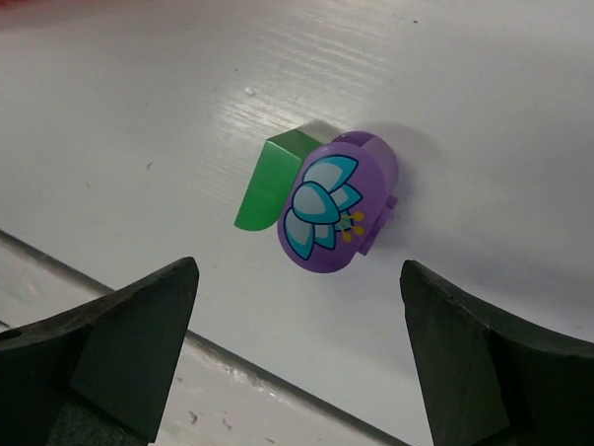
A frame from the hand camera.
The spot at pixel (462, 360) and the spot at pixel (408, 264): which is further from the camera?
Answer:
The spot at pixel (408, 264).
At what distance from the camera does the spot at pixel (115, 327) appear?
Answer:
92 millimeters.
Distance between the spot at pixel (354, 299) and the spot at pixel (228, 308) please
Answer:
85 millimeters.
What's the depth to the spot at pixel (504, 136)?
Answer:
155 millimeters.
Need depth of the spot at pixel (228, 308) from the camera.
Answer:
250 millimeters.
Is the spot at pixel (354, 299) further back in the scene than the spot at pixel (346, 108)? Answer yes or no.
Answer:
Yes.
